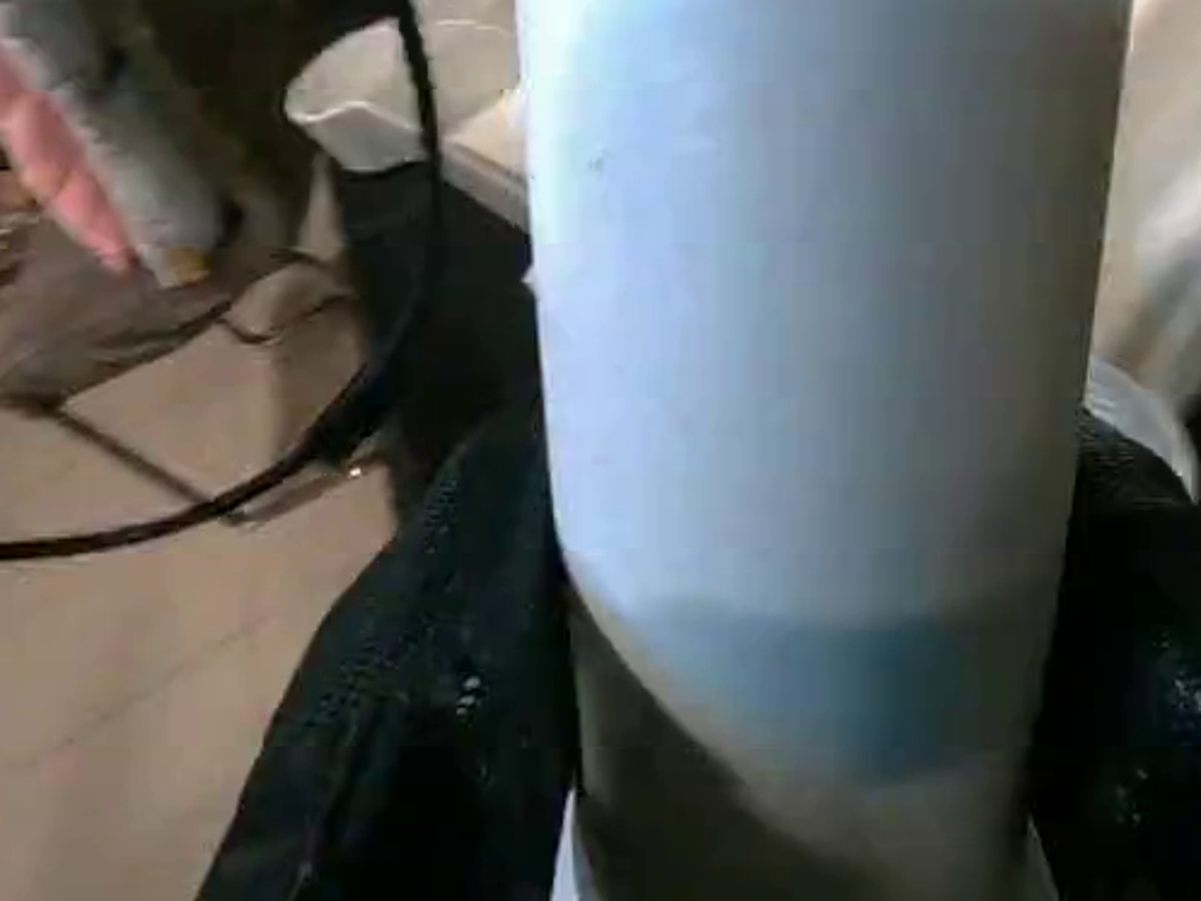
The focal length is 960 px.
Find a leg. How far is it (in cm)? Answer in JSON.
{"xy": [830, 225], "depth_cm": 5.6}
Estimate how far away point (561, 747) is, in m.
0.077
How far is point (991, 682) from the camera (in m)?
0.072
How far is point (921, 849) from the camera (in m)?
0.076
